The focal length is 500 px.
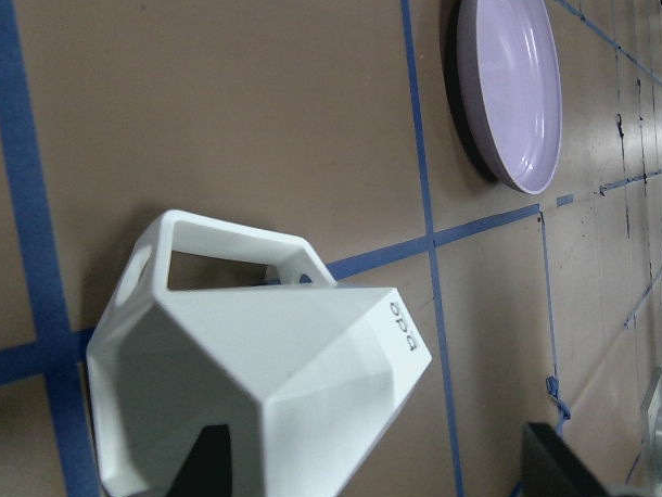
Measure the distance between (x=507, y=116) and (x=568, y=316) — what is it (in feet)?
0.889

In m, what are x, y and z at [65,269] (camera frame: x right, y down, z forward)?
(-0.082, 0.007, 0.157)

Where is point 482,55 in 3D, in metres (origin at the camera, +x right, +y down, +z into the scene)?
(0.122, -0.155, 0.400)

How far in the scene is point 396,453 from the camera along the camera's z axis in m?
0.295

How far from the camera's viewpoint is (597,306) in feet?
2.274

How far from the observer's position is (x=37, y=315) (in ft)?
0.494

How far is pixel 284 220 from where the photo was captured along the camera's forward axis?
231mm

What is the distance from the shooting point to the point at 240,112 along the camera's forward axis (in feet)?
0.701

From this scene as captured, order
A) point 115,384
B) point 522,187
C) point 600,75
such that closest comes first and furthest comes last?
point 115,384 < point 522,187 < point 600,75

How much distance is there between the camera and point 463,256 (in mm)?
373

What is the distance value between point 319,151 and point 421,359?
4.56 inches

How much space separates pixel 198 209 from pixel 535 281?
0.398 m

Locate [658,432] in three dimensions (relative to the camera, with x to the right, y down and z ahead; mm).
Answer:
(643, 362, 966)

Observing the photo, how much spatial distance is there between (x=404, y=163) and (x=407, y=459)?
18.2cm

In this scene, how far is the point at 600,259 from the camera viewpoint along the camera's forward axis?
72.1 centimetres

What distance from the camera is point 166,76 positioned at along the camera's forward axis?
187 mm

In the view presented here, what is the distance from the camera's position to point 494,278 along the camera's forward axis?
0.416 meters

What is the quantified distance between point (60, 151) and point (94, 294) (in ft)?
0.151

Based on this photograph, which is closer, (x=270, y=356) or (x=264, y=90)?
(x=270, y=356)

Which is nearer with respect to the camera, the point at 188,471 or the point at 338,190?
the point at 188,471

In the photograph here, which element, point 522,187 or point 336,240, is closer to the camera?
point 336,240

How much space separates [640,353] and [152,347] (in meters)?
1.056

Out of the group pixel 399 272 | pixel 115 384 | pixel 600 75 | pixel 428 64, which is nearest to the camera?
pixel 115 384
